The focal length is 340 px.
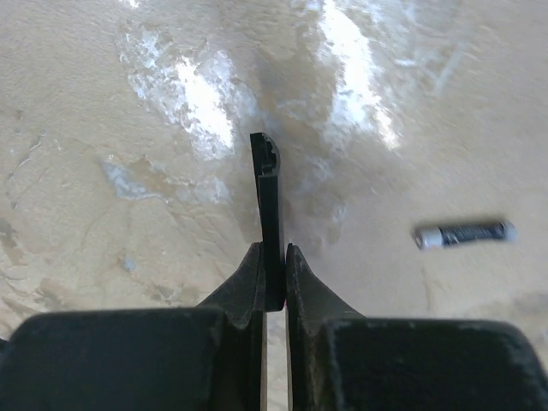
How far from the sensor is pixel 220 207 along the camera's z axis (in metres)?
0.155

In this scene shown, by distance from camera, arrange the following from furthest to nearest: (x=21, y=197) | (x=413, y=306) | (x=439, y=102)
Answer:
(x=413, y=306) > (x=21, y=197) > (x=439, y=102)

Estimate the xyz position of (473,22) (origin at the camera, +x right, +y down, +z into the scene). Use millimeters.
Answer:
(67, -66, 117)

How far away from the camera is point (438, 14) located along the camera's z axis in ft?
0.378

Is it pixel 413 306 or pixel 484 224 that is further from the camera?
pixel 413 306

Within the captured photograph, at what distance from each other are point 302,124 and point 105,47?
7.8 cm

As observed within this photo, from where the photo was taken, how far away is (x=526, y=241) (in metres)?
0.165

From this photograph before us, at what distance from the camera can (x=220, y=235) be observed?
0.163 m

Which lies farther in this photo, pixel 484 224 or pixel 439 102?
pixel 484 224

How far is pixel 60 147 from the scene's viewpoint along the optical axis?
140 millimetres

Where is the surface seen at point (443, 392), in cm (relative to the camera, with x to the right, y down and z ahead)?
(1.4, 1.6, 2.9)

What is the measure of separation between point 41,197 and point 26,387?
0.500ft

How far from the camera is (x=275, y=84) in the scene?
12.7cm

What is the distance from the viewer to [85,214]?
157 millimetres

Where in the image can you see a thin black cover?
[269, 184]

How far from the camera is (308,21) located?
117 mm

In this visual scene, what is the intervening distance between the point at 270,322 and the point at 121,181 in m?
0.111

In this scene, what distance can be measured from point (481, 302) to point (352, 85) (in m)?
0.143
